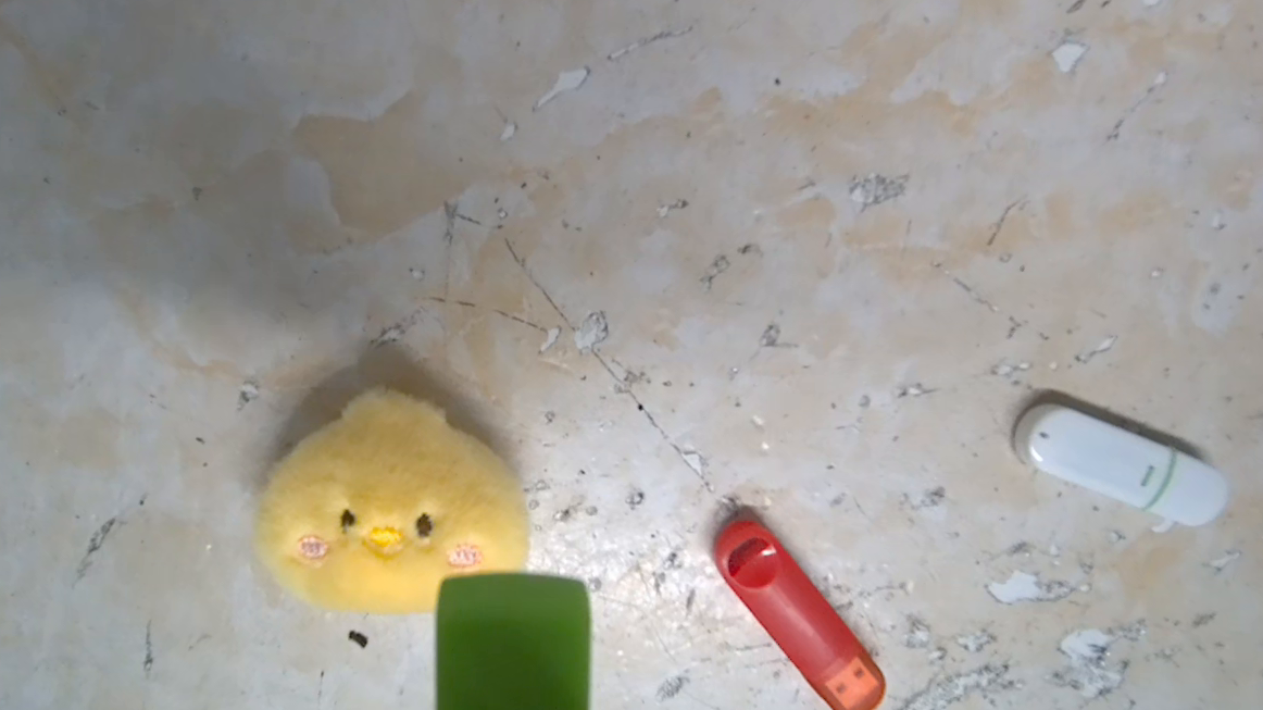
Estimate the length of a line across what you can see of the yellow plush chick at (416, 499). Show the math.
True size ≈ 5.4 cm
Endpoints: (295, 595), (487, 444)
Size in the image = √((487 - 295)² + (595 - 444)²) = 244 px
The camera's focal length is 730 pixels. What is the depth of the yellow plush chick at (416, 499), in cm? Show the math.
Distance = focal length · true size / size in the image = 730 · 5.4 / 244 = 16.2 cm
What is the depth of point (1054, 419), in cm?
18.7
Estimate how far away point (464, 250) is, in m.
0.178
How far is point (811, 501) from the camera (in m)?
0.195
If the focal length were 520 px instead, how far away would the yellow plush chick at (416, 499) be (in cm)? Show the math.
Distance = focal length · true size / size in the image = 520 · 5.4 / 244 = 11.5 cm
